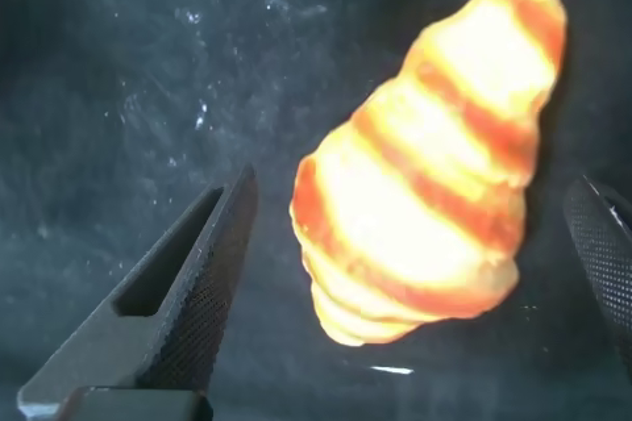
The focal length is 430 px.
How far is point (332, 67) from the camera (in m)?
0.150
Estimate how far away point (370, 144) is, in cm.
12.8
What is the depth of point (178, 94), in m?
0.162
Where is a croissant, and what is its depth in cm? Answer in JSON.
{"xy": [406, 209], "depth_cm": 12.5}
